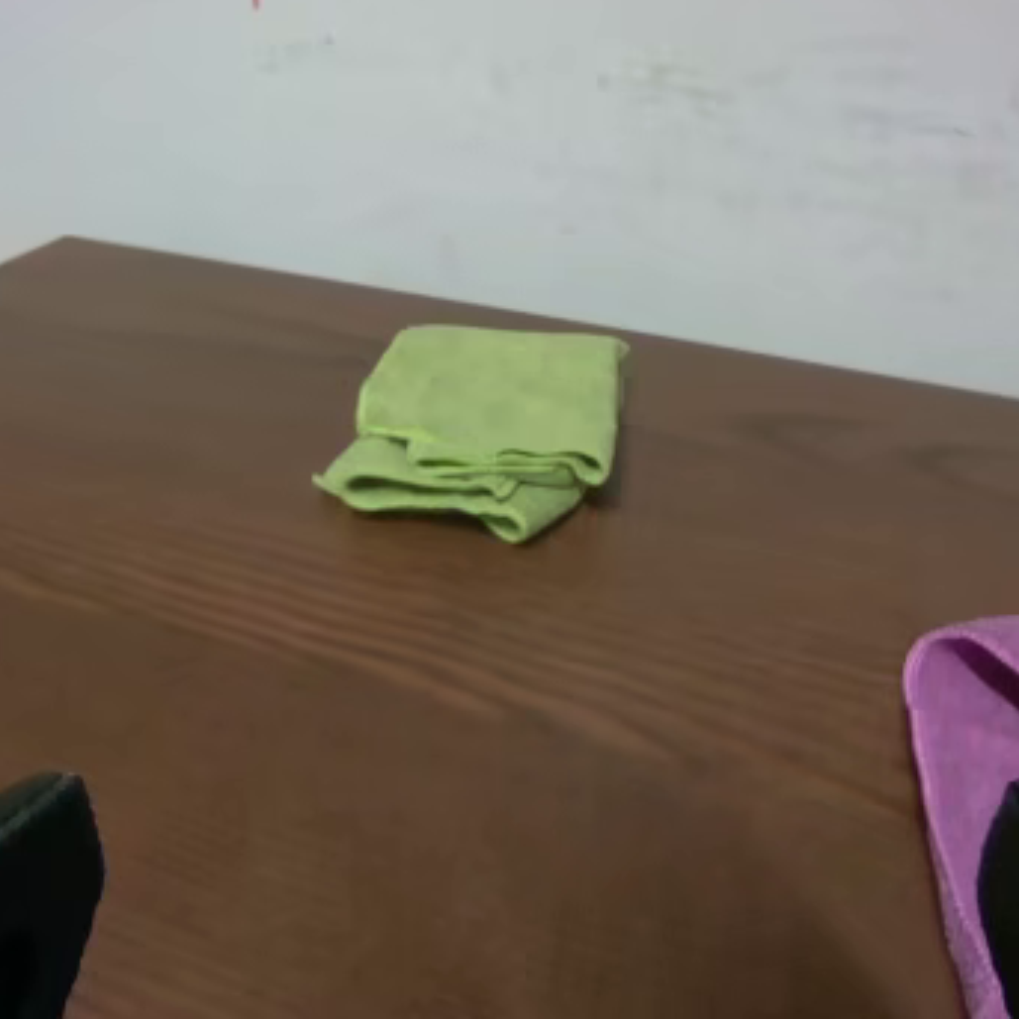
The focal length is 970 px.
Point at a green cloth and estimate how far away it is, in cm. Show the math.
Position in the image: (488, 405)
Endpoints: (358, 418), (612, 445)
Size in pixels = √((612 − 358)² + (445 − 418)²) = 255 px
Real size ≈ 11.6 cm
Depth = focal length × real size ÷ size in pixels = 970 × 11.6 ÷ 255 = 44.1 cm
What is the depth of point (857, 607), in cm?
40.0
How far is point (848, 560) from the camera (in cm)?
42.9
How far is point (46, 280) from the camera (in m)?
0.643
